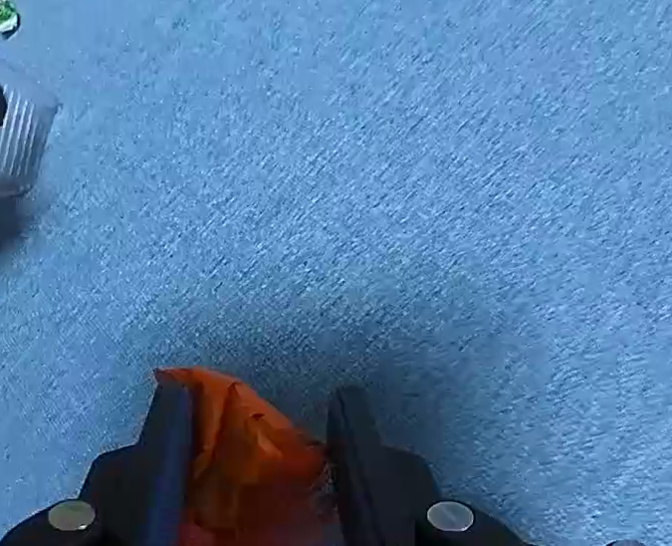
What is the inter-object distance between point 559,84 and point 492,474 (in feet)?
0.37

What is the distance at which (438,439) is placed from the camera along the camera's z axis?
5.63 inches

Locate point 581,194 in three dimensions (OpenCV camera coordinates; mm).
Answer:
(68, -20, 157)

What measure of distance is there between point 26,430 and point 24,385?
15mm

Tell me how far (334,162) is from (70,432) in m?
0.11

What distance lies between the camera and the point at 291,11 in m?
0.21

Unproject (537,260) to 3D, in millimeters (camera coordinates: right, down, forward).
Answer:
(53, -3, 153)

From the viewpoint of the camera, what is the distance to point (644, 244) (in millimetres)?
147

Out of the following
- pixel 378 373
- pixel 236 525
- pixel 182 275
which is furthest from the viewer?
pixel 182 275

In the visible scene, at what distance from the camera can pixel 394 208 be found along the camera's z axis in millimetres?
169

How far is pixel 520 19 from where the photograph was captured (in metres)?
0.18

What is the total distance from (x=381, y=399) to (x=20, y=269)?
0.13 metres

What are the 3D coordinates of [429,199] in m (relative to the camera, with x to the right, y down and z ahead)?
(0.026, -0.020, 0.168)

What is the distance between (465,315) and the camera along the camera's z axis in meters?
0.15

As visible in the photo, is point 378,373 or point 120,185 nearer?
point 378,373

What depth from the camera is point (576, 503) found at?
0.13m

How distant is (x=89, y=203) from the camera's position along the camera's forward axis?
0.647 ft

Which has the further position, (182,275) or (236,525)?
(182,275)

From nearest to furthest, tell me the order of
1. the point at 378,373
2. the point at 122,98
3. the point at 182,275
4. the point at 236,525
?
the point at 236,525 → the point at 378,373 → the point at 182,275 → the point at 122,98

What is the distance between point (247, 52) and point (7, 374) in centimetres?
14.0

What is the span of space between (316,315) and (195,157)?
0.07 m

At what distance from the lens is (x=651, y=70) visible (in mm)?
165

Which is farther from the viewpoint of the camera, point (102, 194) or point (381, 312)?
point (102, 194)
